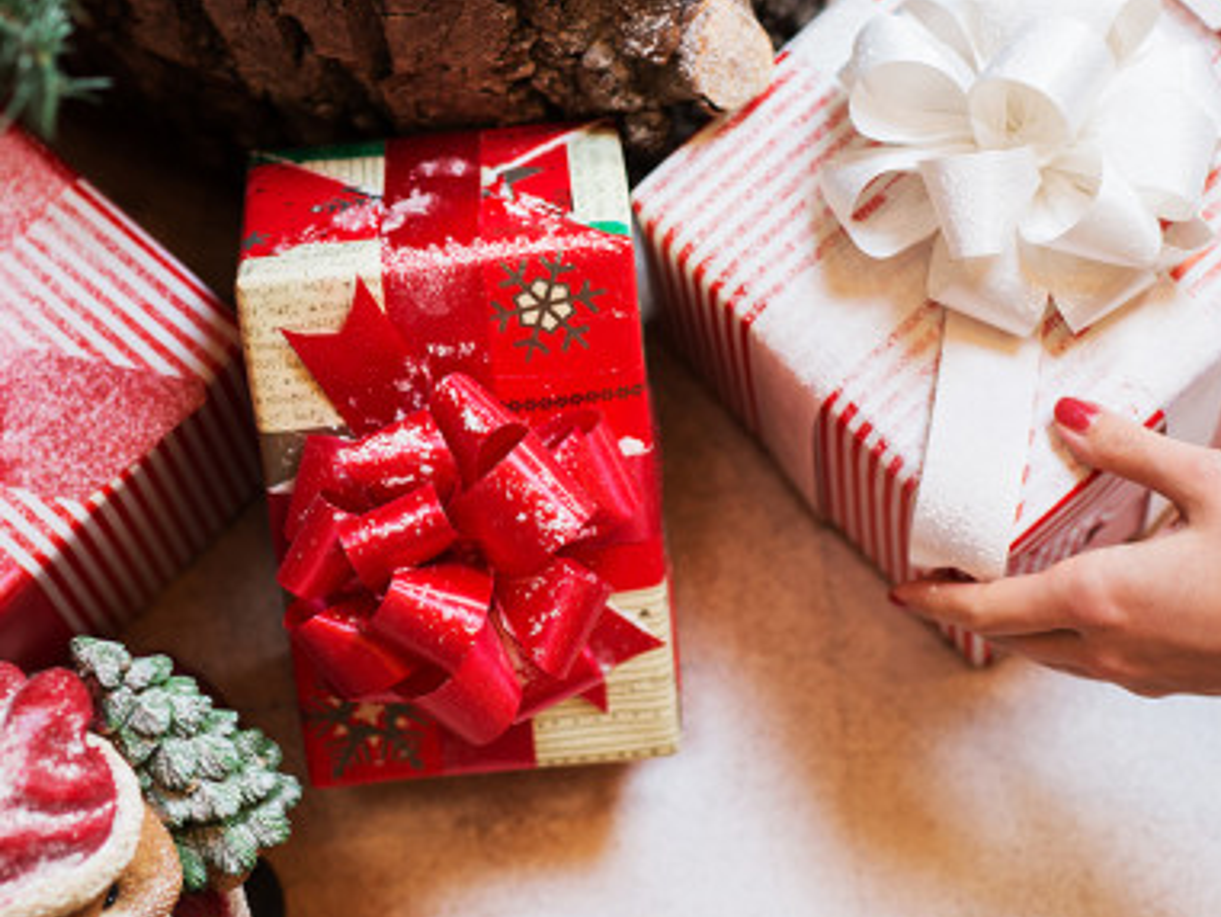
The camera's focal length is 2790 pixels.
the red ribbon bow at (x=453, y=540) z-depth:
95.5 cm
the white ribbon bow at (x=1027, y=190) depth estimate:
94.4 cm
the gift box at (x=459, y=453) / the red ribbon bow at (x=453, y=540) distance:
3.3 cm
